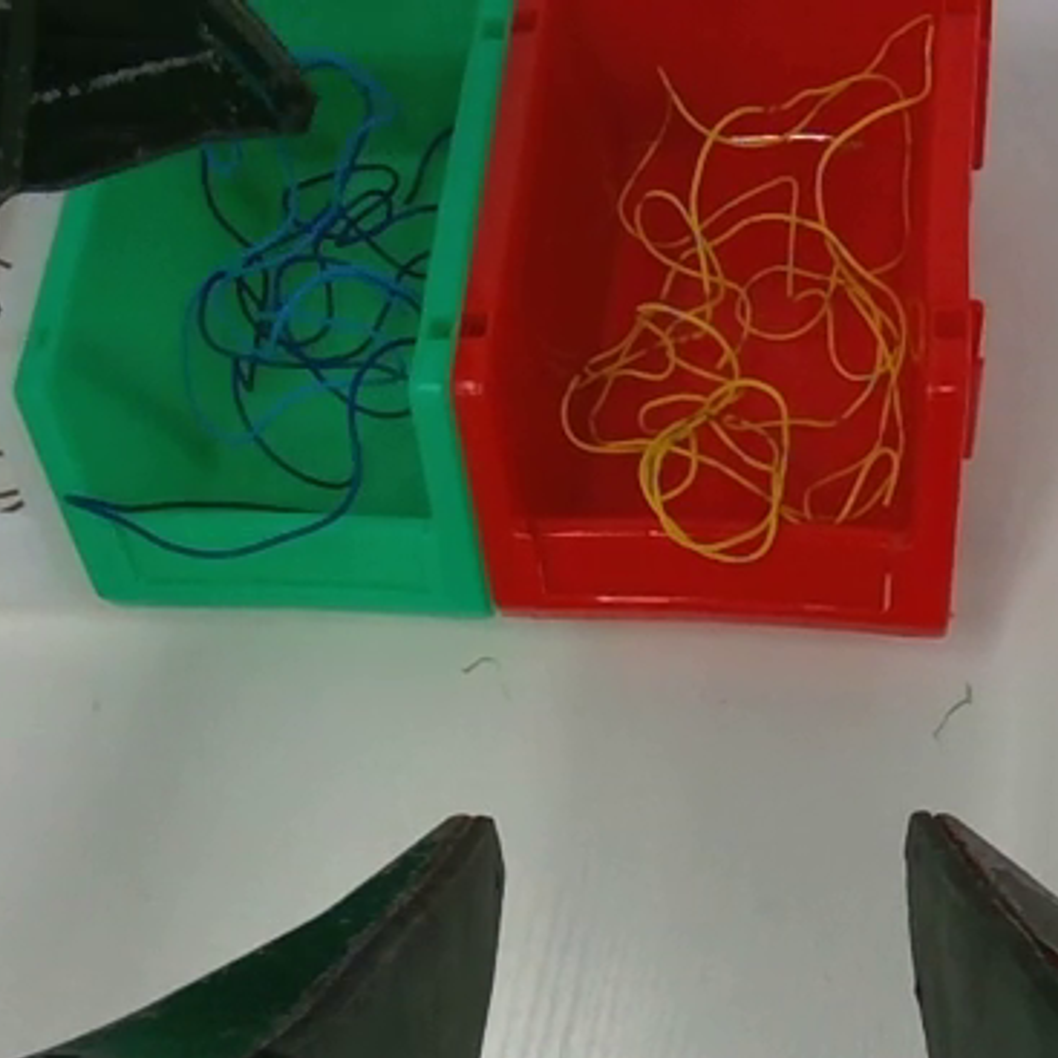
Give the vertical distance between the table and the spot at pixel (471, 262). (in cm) roughly 7.9 cm
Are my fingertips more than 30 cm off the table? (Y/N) N
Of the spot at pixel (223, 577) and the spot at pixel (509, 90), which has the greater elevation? the spot at pixel (509, 90)
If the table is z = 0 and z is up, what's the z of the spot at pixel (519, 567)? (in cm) roughly 4.1 cm
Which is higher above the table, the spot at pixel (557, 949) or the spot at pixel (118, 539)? the spot at pixel (118, 539)
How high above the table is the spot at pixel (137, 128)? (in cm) roughly 12.7 cm
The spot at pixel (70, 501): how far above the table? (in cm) roughly 5.7 cm
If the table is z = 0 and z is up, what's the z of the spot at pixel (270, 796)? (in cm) roughly 0.0 cm
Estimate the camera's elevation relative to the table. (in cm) roughly 33.0 cm
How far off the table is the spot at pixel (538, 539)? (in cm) roughly 4.7 cm
